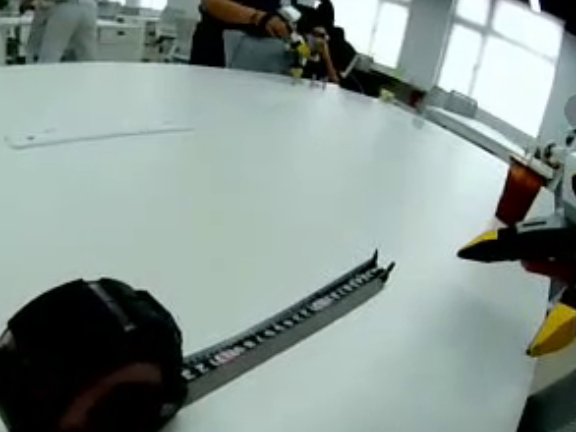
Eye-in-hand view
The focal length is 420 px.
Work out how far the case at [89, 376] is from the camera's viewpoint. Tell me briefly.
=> Approximately 0.12 m.
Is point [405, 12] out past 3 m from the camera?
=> Yes
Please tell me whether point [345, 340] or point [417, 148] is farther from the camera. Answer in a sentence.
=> That would be point [417, 148].
